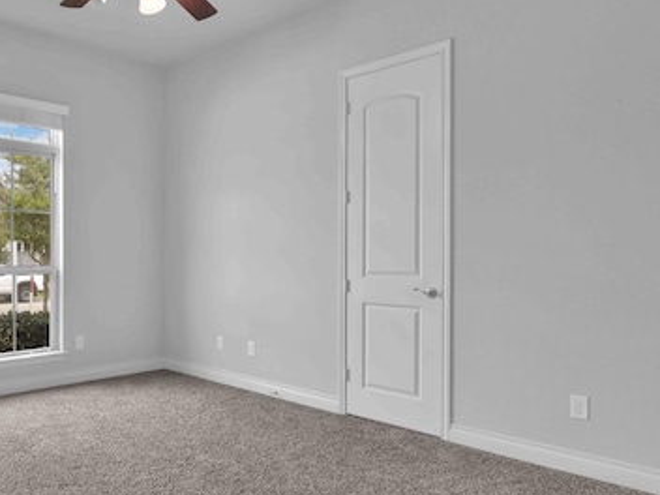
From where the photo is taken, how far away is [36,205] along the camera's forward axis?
4547 mm

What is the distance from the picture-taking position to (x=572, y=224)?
3289 millimetres

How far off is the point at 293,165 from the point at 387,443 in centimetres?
208

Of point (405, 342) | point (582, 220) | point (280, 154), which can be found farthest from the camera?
point (280, 154)

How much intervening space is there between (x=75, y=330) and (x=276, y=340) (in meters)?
1.70

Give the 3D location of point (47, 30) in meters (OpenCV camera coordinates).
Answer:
(-2.20, -1.70, 4.43)

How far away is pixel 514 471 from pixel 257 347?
215 cm

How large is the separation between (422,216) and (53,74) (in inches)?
123

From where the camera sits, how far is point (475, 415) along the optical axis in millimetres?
3569

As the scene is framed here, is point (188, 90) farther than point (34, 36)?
Yes

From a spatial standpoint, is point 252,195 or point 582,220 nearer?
point 582,220

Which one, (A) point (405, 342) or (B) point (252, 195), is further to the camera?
(B) point (252, 195)

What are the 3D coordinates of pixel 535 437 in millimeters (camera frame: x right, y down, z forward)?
(1061, 1016, 3360)

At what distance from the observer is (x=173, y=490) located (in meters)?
2.63

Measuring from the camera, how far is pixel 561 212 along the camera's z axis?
3.32 metres

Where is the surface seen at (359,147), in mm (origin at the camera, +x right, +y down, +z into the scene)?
(170, -664, 4110)

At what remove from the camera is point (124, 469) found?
283 centimetres

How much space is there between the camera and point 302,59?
4441 millimetres

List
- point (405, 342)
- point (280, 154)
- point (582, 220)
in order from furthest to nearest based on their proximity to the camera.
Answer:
point (280, 154) → point (405, 342) → point (582, 220)

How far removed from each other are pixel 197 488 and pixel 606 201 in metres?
2.40

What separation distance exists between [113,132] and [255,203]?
148cm

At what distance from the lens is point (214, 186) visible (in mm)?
5048

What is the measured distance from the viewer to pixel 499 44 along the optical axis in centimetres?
354
